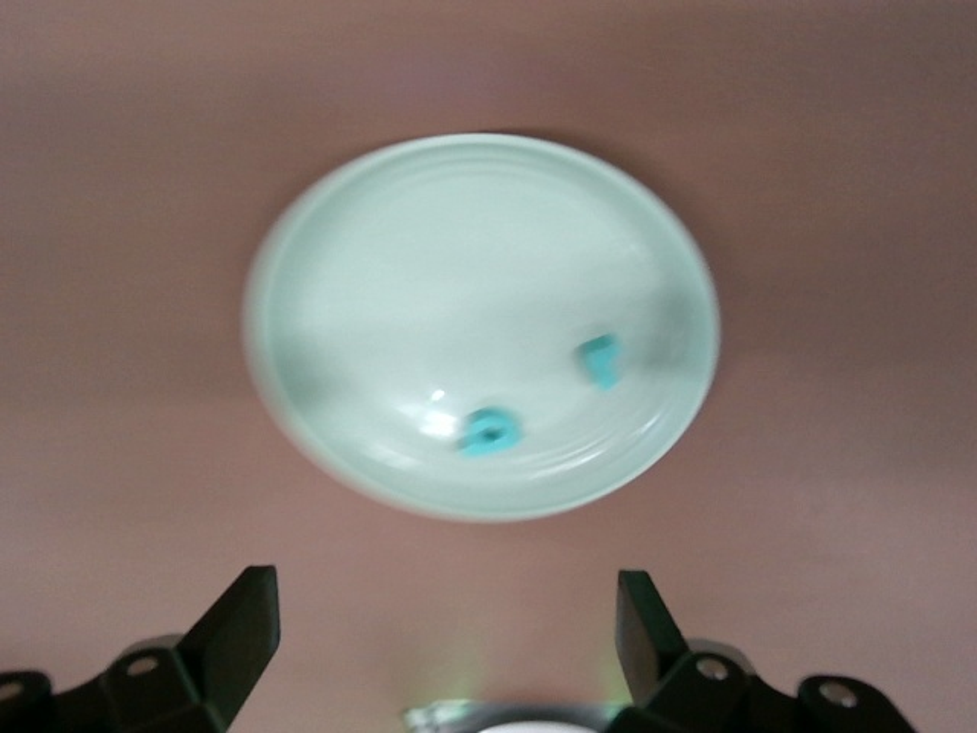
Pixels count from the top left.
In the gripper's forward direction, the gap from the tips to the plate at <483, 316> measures 4.5 inches.
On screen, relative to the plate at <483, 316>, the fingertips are lower.
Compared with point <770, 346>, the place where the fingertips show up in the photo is lower.
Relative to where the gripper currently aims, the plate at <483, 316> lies 0.3 inches right and 2.8 inches up.
